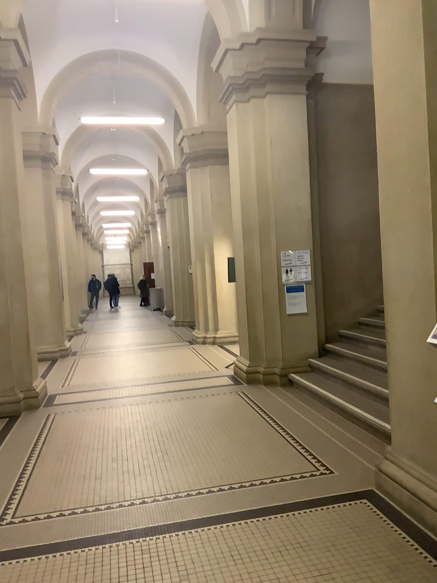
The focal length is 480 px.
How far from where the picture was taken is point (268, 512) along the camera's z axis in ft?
10.2

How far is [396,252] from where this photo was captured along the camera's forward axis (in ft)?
10.2

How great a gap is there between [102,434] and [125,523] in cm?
179

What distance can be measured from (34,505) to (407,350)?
2.77 metres

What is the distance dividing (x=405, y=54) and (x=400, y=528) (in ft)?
9.19

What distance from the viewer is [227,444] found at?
4398 millimetres

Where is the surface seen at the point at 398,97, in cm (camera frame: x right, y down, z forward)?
(110, -114, 294)

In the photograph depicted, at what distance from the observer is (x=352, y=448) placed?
13.4 feet

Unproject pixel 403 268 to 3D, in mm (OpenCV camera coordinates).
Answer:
(1189, -105, 3098)

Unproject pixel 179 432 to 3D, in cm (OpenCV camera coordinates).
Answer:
(-37, 146, 477)

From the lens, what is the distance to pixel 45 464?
412cm

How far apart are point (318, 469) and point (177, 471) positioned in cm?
111

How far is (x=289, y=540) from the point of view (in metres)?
2.80

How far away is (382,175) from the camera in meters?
3.12

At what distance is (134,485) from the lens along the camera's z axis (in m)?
3.65

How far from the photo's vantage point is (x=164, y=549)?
2.77 metres
